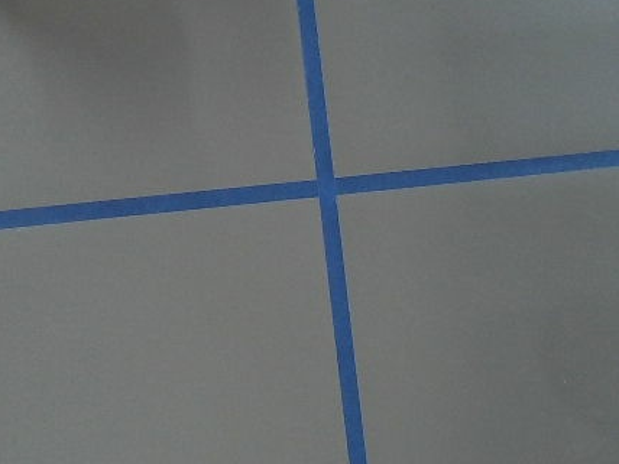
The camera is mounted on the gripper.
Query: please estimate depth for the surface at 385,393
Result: approximately 373 mm
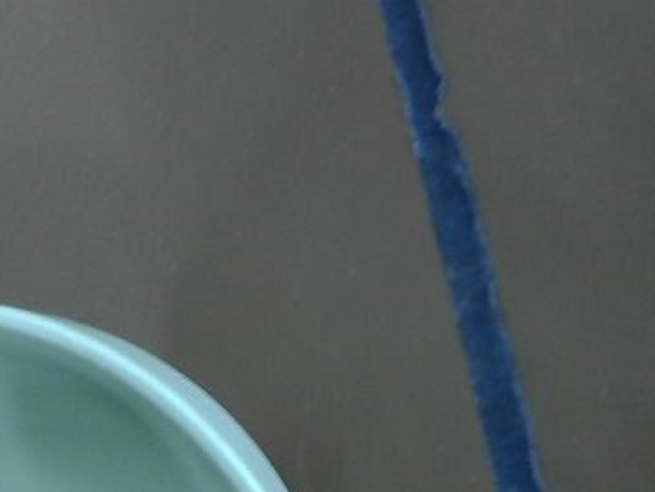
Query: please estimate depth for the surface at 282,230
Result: approximately 192 mm
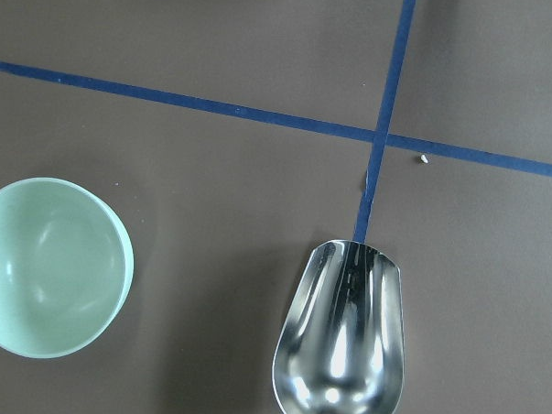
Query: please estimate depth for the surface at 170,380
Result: approximately 364 mm
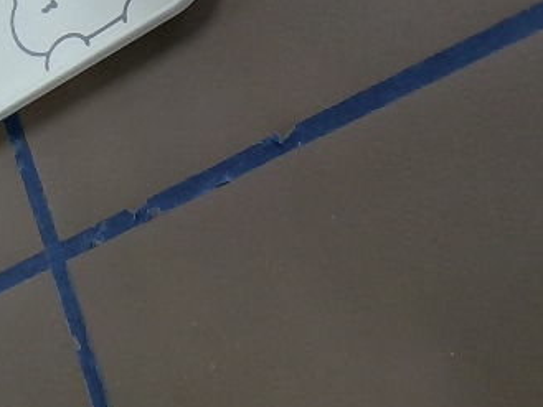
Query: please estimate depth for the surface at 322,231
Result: approximately 323 mm
